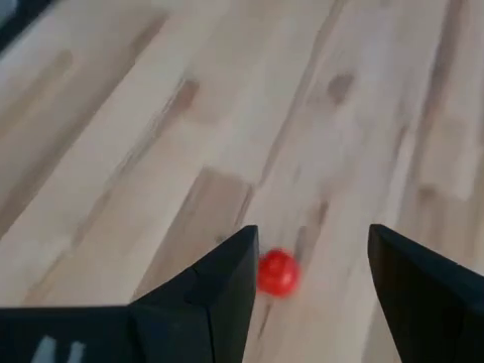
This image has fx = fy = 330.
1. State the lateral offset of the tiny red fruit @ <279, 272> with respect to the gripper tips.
left 12mm
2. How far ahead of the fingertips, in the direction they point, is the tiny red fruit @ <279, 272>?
61mm
